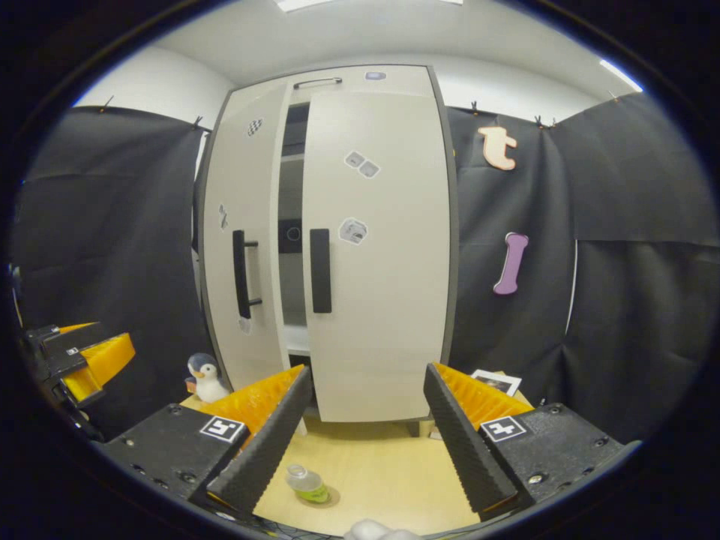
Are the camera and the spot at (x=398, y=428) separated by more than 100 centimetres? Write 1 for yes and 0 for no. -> 0
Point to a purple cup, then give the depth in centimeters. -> I can't tell, because I don't see any purple cup.
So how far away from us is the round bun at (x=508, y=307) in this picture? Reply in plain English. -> I can't answer that: there isn't a round bun in the photo.
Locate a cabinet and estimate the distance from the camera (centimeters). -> (x=332, y=247), 36.8 centimetres
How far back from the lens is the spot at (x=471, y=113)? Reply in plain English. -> Depth: 83.5 centimetres.
